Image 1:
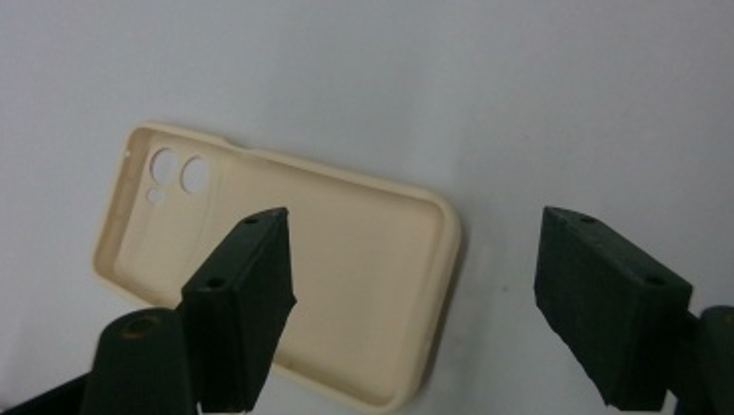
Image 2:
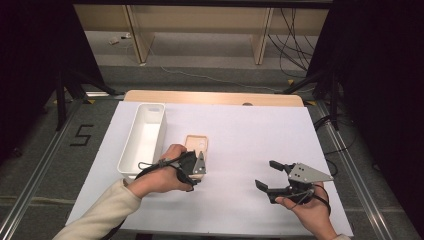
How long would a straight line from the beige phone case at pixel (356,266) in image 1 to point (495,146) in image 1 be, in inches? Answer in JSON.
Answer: {"estimate_in": 2.8}
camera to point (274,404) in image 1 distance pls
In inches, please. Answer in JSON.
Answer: {"estimate_in": 7.0}
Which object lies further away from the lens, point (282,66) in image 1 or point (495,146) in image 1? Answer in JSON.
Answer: {"estimate": "point (282,66) in image 1"}
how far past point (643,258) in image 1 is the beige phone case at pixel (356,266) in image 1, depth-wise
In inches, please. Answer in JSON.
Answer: {"estimate_in": 3.9}
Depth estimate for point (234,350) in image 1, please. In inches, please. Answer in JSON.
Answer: {"estimate_in": 2.7}
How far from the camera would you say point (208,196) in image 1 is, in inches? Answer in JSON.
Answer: {"estimate_in": 8.1}
